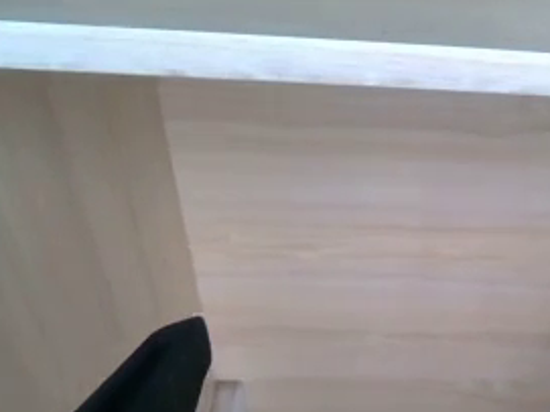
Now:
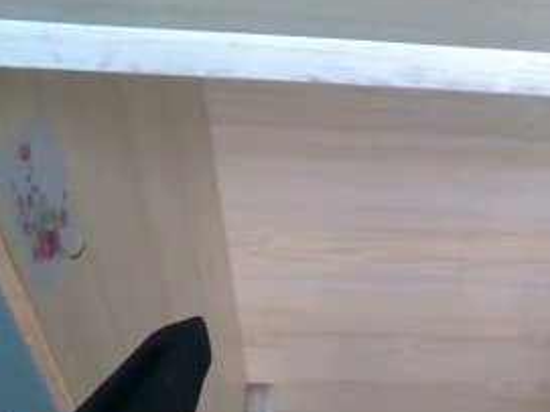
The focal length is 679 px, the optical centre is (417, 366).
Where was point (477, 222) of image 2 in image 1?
[440, 218]
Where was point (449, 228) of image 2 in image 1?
[411, 224]
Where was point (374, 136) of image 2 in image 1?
[331, 132]
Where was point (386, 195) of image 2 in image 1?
[346, 192]
